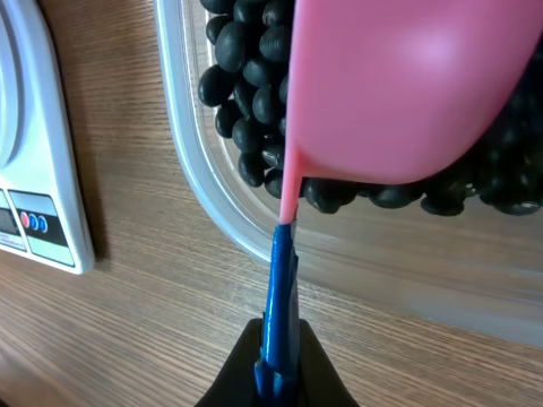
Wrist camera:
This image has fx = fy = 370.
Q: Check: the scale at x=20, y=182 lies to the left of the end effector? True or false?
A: True.
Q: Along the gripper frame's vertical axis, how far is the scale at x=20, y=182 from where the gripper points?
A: Down by 23 mm.
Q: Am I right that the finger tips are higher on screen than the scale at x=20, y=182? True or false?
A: False.
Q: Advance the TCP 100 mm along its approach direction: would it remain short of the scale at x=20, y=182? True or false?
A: True.
